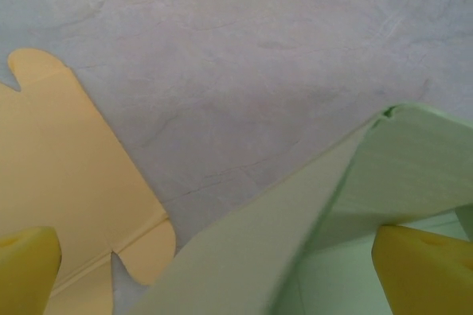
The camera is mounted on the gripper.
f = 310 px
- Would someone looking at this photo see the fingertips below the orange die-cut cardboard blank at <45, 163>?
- Yes.
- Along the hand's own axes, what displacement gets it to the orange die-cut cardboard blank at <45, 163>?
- The TCP reaches the orange die-cut cardboard blank at <45, 163> after a tool-frame translation of 11 cm to the left, 4 cm down and 11 cm forward.
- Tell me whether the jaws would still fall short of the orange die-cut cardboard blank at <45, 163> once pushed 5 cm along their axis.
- Yes.
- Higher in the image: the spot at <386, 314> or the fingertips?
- In the image, the fingertips appear higher than the spot at <386, 314>.
